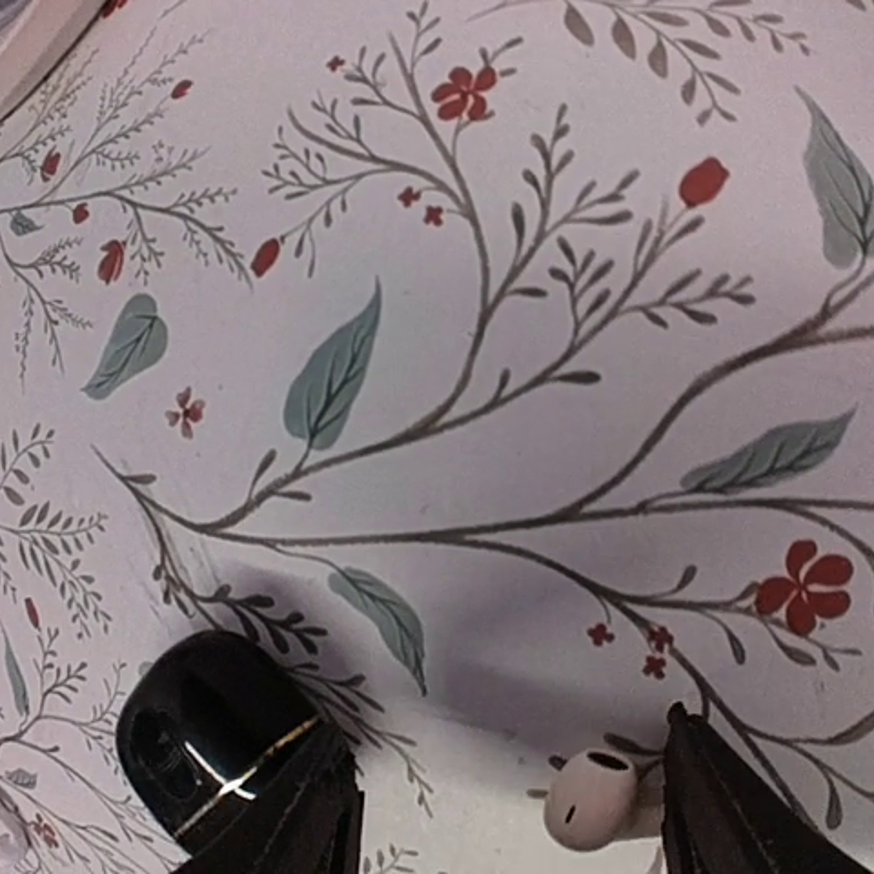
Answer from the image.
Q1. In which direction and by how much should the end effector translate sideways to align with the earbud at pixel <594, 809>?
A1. 1.4 cm right.

